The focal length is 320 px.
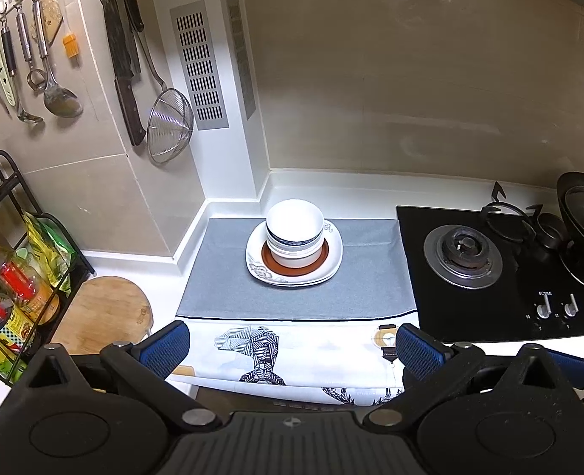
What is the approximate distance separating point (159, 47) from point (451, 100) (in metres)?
0.69

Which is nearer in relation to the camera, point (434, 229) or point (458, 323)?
point (458, 323)

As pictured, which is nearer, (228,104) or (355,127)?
(228,104)

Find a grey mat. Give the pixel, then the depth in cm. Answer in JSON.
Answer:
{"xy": [220, 289], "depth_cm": 67.5}

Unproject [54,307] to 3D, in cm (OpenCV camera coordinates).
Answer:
(-57.5, 16.4, 59.2)

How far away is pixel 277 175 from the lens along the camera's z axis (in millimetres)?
917

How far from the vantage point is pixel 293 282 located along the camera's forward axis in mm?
648

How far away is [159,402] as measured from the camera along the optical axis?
0.06 metres

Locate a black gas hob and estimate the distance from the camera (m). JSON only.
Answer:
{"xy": [509, 306], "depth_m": 0.549}

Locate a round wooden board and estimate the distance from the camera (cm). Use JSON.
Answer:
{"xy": [102, 310], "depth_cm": 63.6}

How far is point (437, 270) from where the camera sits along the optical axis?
64.7 centimetres

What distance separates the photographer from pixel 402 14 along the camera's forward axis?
55.5cm

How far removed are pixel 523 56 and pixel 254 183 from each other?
31.06 inches

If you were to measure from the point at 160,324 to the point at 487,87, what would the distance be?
3.149ft

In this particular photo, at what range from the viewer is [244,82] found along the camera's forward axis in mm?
661

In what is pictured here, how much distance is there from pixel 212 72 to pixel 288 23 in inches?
8.63

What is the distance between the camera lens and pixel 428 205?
81.3 centimetres

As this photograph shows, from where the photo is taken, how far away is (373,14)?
22.49 inches

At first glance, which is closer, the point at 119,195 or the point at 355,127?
the point at 119,195

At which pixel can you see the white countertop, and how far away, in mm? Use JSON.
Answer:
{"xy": [382, 187], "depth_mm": 874}

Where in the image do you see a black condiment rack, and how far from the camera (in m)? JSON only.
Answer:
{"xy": [83, 261], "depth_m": 0.693}

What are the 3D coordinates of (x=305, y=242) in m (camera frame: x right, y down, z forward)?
(0.026, 0.010, 0.609)
